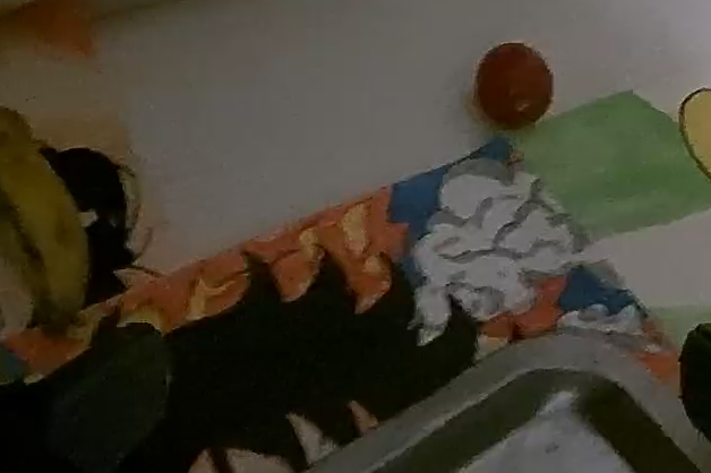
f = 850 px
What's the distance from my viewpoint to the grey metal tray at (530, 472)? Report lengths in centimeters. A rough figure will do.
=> Close to 24 cm.
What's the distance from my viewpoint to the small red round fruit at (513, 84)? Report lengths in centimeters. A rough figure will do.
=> Close to 32 cm.
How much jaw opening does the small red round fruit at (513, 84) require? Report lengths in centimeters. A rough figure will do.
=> About 3 cm across.
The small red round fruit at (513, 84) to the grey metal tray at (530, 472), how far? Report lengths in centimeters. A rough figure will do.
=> Close to 14 cm.
